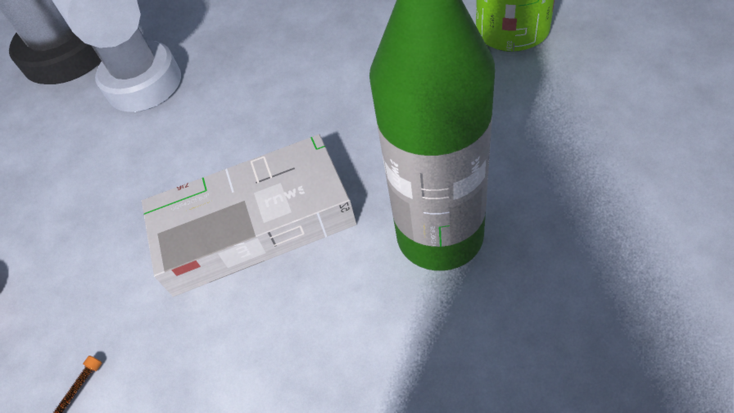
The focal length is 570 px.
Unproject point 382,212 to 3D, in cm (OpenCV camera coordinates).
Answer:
(1.5, 0.6, 51.7)

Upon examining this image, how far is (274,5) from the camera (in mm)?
721

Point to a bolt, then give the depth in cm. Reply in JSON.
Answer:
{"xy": [89, 366], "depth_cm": 45.5}

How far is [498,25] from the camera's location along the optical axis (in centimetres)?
58.7

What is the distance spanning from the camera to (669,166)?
19.84 inches

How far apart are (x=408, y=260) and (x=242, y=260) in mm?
143

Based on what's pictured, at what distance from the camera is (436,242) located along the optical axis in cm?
43.8

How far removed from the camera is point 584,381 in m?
0.41

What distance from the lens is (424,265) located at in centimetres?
47.4

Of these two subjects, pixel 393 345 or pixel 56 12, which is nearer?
pixel 393 345

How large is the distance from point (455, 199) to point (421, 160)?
0.05 m

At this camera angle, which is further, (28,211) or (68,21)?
(28,211)

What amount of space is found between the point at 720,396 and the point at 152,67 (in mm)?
604

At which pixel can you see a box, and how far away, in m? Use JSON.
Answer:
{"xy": [245, 215], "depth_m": 0.485}

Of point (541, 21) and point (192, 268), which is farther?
point (541, 21)

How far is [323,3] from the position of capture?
2.326 ft

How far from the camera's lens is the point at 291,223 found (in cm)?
47.5

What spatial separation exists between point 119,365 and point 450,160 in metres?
0.32

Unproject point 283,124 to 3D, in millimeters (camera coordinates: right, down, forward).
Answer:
(-87, -86, 597)
